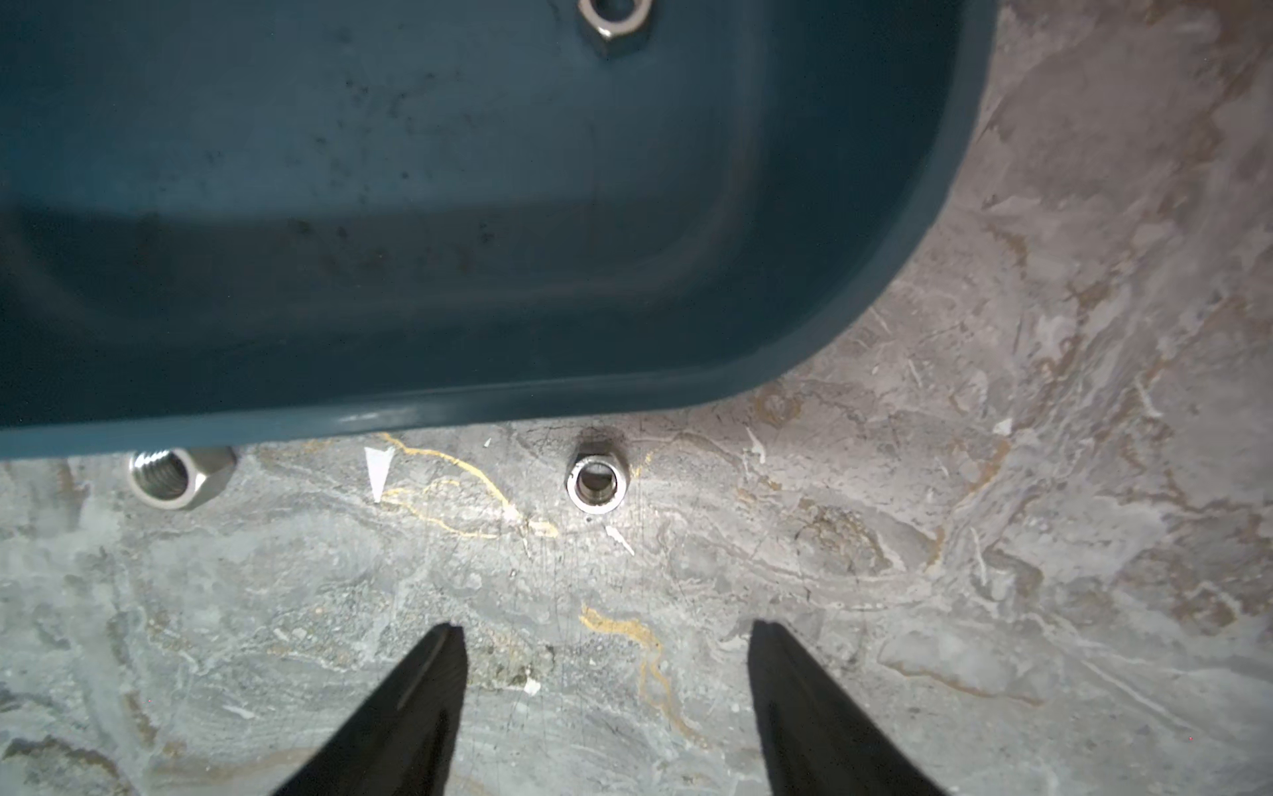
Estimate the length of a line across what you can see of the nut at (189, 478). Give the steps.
Physical span ~ 3.4 cm
Edge pixels: (128, 480), (230, 477)
Span in pixels = sqrt((230 - 128)**2 + (480 - 477)**2) = 102 px
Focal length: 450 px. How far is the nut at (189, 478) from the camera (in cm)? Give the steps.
Depth = focal length * physical span / span in pixels = 450 * 3.4 / 102 = 15.0 cm
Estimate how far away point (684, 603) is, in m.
0.158
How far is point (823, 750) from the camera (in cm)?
6.6
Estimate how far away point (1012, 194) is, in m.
0.130
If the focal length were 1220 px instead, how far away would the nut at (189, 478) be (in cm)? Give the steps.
Depth = focal length * physical span / span in pixels = 1220 * 3.4 / 102 = 40.7 cm
